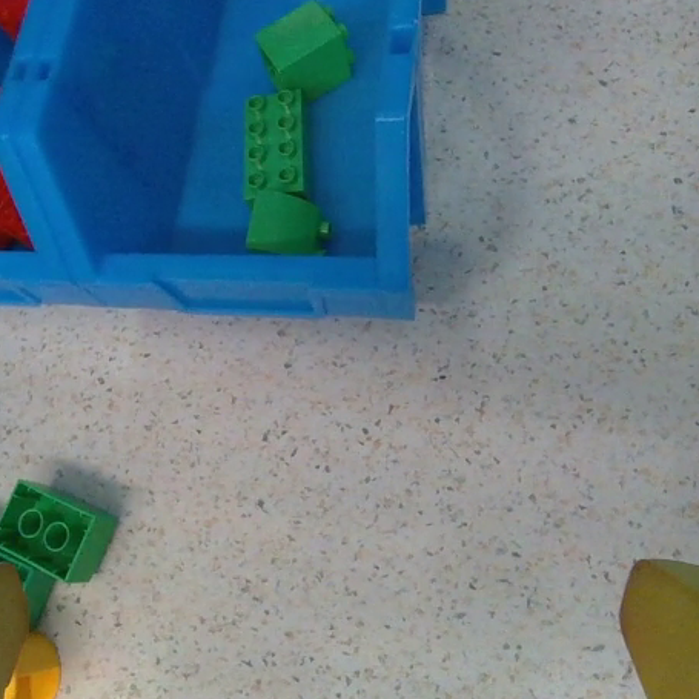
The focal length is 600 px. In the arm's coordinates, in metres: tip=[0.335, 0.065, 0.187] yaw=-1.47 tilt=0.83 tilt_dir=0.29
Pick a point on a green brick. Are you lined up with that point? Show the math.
Green brick: at (53, 532)
Spot straight below the gripper: (406, 588)
Gap right in the image ~ -0.159 m
Gap up in the image ~ 0.025 m
Image right, in the arm's axes = (cos(yaw), sin(yaw)) = (cos(-1.47), sin(-1.47)) = (0.101, -0.995)
Image up, in the arm's axes = (-sin(yaw), cos(yaw)) = (0.995, 0.101)
Move = gap right * image right + gap up * image up = -0.159 * (0.101, -0.995) + 0.025 * (0.995, 0.101) = (0.009, 0.161) m
Goal = tip + move = (0.335, 0.065) + (0.009, 0.161) = (0.344, 0.226) m
Length of the move = sqrt(0.009**2 + 0.161**2) = 0.161 m
Lined up (within 0.02 m)? 0.161 >= 0.02, so no
